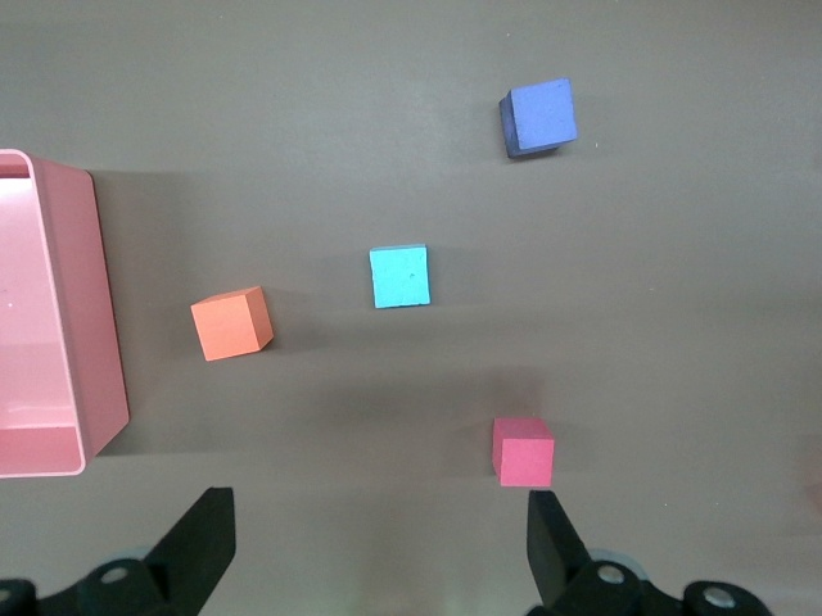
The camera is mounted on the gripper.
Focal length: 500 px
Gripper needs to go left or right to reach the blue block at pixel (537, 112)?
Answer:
Right.
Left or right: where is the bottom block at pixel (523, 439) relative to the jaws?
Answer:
Confirmed: right.
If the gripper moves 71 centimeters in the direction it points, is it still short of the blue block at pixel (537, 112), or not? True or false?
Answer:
false
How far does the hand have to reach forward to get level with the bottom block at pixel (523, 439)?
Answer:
About 383 millimeters.
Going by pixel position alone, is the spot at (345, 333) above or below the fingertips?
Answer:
In the picture, the spot at (345, 333) is above the fingertips.
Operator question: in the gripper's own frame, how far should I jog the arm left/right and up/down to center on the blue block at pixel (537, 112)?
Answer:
The sideways and vertical offset from the gripper's axis to the blue block at pixel (537, 112) is 129 millimeters to the right and 230 millimeters up.
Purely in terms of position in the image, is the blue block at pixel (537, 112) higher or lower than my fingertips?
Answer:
In the image, the blue block at pixel (537, 112) appears higher than the fingertips.
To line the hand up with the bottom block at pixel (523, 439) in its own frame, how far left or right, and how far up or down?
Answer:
It's 131 millimeters to the right and 113 millimeters down.
